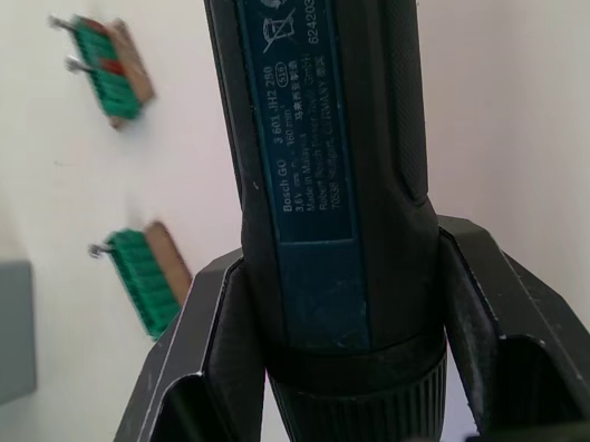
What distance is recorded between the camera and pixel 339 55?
6.1cm

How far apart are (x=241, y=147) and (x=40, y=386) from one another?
0.676 ft

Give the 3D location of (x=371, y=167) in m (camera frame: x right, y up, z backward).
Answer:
(0.011, 0.008, -0.064)

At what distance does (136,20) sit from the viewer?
0.183 meters

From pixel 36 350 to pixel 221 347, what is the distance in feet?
0.638

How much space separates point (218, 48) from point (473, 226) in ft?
0.177

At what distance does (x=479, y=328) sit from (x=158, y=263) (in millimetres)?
134

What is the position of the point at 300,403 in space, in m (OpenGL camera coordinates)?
(0.001, -0.033, -0.079)

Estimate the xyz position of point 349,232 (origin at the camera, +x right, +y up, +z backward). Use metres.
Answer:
(0.008, -0.002, -0.066)

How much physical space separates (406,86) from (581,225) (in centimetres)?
7.2

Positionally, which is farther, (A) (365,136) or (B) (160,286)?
(B) (160,286)

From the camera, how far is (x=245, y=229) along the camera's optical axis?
74 mm

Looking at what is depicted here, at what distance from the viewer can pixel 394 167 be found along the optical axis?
6.5 centimetres

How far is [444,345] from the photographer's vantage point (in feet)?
0.263

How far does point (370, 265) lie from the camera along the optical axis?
6.8 cm

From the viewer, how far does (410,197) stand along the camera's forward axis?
0.068m

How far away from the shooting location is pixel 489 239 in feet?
0.244

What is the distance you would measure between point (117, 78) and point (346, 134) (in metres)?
0.145

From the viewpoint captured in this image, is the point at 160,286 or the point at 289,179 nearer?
the point at 289,179

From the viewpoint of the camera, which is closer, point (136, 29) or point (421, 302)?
point (421, 302)

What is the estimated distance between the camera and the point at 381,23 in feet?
0.203
